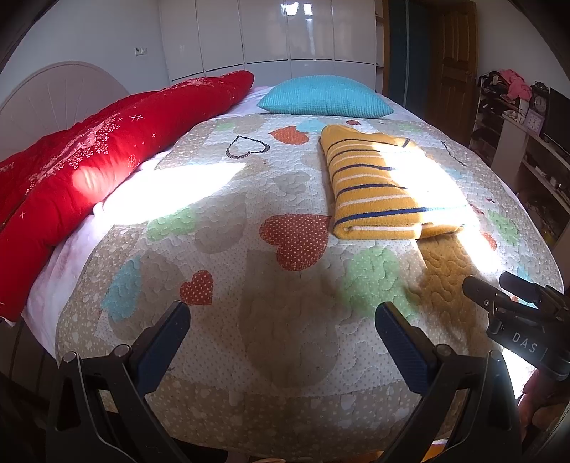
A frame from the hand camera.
**Question:** farther from camera: the turquoise pillow located at [324, 95] than point [298, 313]? Answer yes or no.
**Answer:** yes

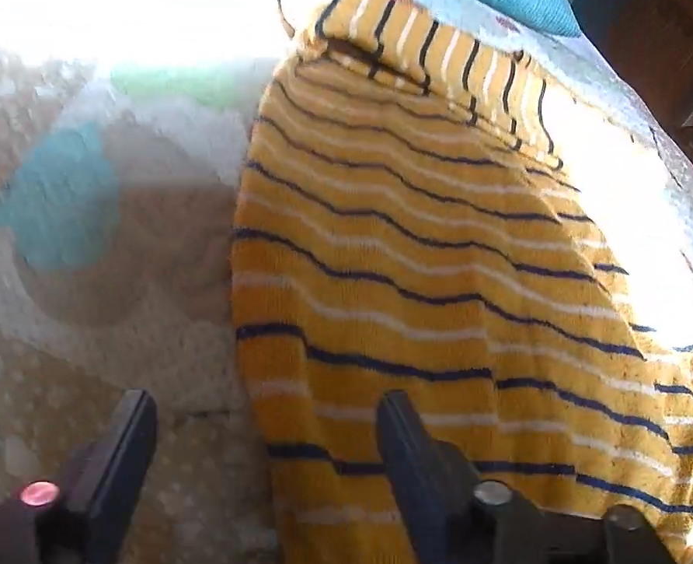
**Question:** farther from camera: point [509, 143] than point [642, 471]? Answer yes or no.
**Answer:** yes

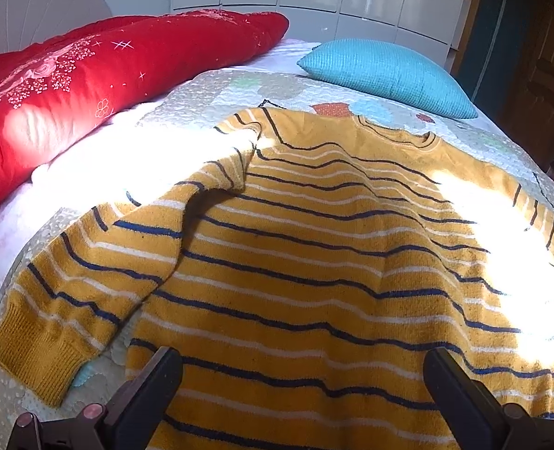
**Question:** farther from camera: point [457, 374] than the sweater located at [329, 251]? Answer yes or no.
**Answer:** no

